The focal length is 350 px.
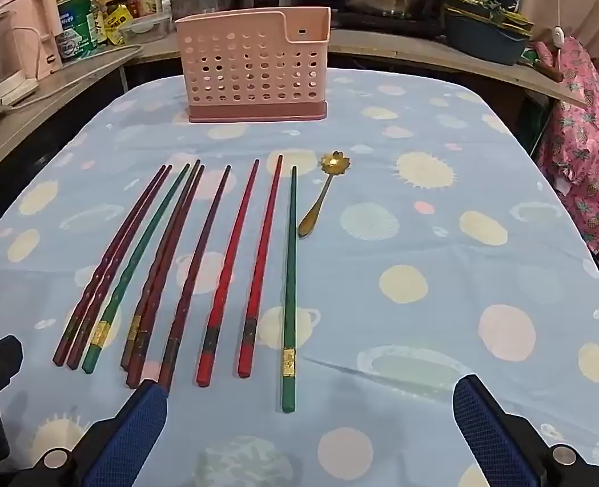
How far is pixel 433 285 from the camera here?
24.5 cm

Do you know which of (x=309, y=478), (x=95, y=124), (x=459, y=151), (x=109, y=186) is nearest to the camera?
(x=309, y=478)

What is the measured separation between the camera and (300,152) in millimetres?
377

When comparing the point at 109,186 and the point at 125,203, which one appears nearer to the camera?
the point at 125,203

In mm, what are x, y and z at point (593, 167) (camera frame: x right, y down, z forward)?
(797, -238, 707)

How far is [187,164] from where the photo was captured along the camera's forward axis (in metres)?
0.368

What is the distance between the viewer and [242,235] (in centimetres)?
28.7

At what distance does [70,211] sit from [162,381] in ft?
0.811

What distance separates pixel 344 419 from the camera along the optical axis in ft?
0.588

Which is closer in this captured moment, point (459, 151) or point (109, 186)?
point (109, 186)

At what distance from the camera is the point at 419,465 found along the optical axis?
0.514 ft

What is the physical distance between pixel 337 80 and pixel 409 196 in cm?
34.0

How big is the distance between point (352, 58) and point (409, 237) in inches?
22.27

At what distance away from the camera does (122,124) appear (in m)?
0.478

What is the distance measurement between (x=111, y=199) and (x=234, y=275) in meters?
0.185

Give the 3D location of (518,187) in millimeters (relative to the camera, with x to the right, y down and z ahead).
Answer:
(244, -70, 340)

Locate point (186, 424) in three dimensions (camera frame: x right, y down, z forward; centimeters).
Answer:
(-6.7, 10.2, 17.7)

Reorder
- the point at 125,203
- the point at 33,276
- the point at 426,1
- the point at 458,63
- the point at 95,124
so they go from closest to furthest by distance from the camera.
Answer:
the point at 33,276 < the point at 125,203 < the point at 95,124 < the point at 458,63 < the point at 426,1

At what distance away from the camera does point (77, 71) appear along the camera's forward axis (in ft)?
1.903

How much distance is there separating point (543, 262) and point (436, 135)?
0.723ft

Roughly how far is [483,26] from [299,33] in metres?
0.531

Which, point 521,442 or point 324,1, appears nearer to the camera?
point 521,442

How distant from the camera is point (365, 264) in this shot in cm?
26.2
